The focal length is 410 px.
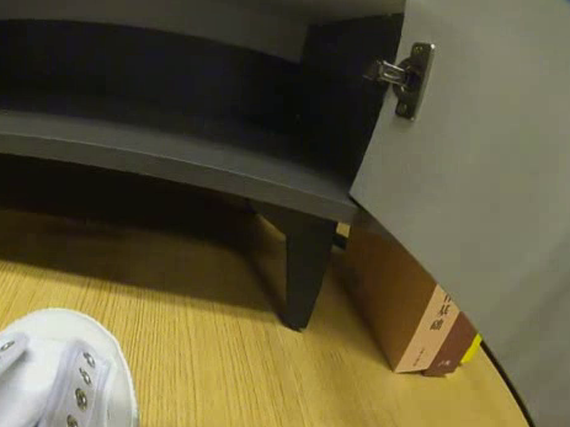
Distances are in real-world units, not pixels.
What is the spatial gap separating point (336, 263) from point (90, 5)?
0.48 meters

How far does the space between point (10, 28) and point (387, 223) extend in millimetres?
502

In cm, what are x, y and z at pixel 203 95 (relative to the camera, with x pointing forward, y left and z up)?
(49.4, 9.2, 17.7)

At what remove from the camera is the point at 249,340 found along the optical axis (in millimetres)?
287

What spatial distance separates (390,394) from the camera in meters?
0.30

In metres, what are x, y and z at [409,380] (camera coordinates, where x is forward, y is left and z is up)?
(0.326, -0.129, -0.157)

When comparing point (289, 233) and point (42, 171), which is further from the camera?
point (42, 171)

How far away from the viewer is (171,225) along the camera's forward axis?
1.362 ft

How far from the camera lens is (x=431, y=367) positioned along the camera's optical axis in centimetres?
33.7

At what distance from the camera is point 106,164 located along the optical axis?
218 millimetres

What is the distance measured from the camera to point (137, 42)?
0.45 meters

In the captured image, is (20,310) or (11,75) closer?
(20,310)

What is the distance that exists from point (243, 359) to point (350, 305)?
0.568 feet

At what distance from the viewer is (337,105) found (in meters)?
0.40

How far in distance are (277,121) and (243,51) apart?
117 mm

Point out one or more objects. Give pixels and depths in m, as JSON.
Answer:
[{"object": "cardboard box", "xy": [408, 308], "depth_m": 0.330}]

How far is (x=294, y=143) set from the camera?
1.452 ft

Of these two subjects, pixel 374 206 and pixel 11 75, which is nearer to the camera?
pixel 374 206
